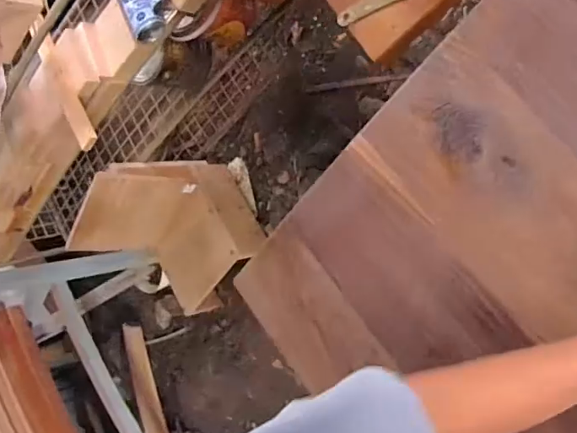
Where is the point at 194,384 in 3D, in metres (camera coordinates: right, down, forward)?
(-0.422, 0.703, 2.103)

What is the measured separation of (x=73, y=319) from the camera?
180.4 cm

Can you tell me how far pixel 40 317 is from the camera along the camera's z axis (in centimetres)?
189.7

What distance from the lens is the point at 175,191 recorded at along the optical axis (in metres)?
1.689

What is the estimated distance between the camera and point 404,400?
1.051 ft

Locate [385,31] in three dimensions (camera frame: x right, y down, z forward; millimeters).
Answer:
(117, -237, 627)

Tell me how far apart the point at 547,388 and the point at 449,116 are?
0.257 meters

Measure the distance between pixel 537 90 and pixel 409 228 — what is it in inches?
6.94

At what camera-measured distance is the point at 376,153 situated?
0.501 metres

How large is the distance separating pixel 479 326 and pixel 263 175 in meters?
1.386

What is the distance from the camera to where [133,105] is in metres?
1.624

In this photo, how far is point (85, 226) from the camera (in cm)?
172.3

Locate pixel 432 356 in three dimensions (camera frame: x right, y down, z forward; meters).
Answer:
(0.139, 0.140, 0.489)

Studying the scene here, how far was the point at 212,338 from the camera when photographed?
6.554 ft

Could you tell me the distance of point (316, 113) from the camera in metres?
1.628
